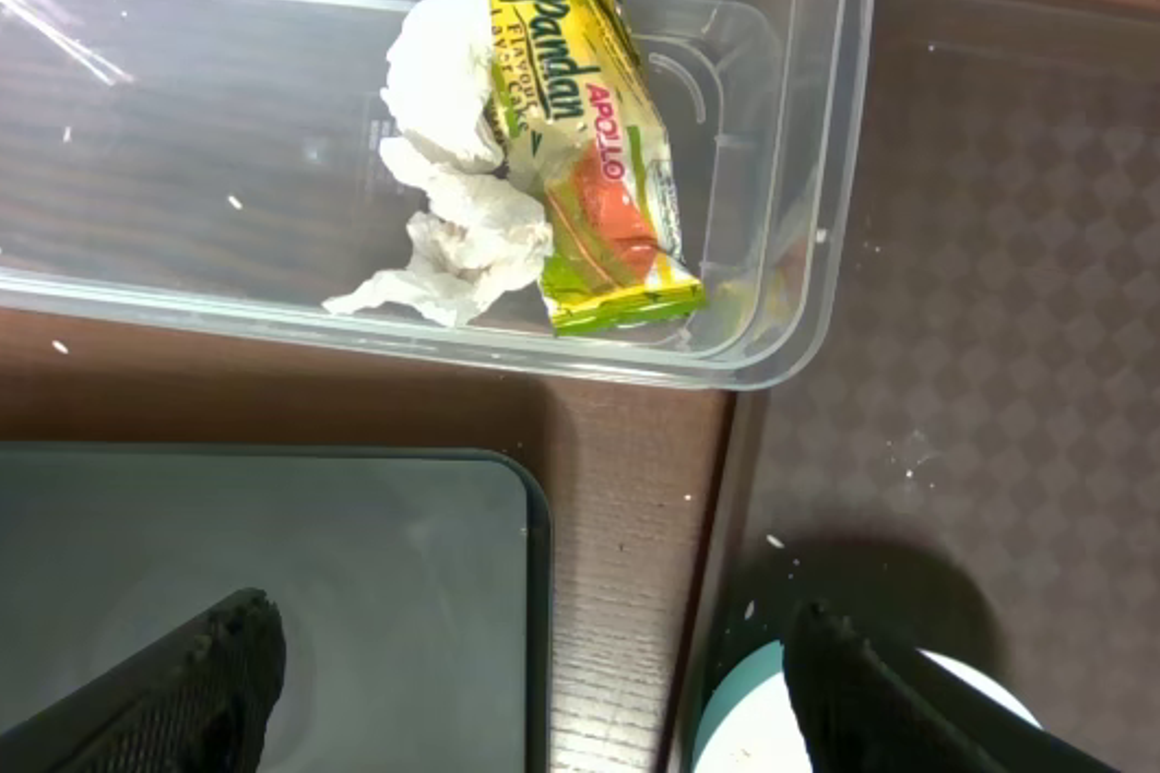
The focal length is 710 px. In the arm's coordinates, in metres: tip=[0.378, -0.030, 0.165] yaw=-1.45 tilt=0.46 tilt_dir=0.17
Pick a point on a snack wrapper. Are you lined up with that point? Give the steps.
Snack wrapper: at (590, 164)
Where the gripper would land: (538, 473)
Error right in the image ≈ 0.016 m
Error up in the image ≈ 0.110 m
Image right, in the arm's axes = (cos(yaw), sin(yaw)) = (cos(-1.45), sin(-1.45)) = (0.121, -0.993)
Image up, in the arm's axes = (-sin(yaw), cos(yaw)) = (0.993, 0.121)
Move = error right · image right + error up · image up = 0.016 · (0.121, -0.993) + 0.110 · (0.993, 0.121) = (0.111, -0.003) m
Target = tip + move = (0.378, -0.030) + (0.111, -0.003) = (0.489, -0.033) m
Length of the move = √(0.111² + (-0.003)²) = 0.111 m
Lined up (within 0.02 m)? 0.111 ≥ 0.02, so no
